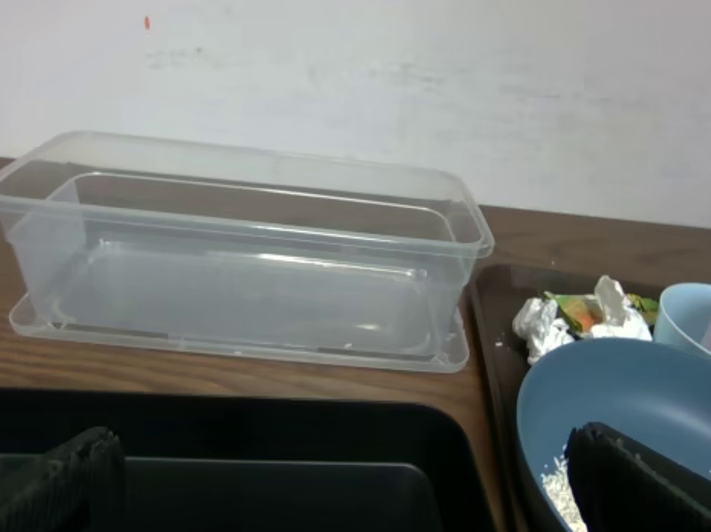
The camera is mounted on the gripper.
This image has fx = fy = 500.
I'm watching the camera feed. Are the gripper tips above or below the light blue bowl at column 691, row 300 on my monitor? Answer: Below
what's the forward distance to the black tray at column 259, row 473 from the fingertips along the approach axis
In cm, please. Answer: 12.5 centimetres
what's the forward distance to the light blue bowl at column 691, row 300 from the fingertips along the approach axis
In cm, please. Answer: 28.4 centimetres
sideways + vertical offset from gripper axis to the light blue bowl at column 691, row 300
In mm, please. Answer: 286 millimetres right, then 123 millimetres down
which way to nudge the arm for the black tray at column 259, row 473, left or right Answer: Left
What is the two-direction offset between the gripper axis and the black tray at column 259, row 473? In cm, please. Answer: 4.5 centimetres left, then 14.3 centimetres down
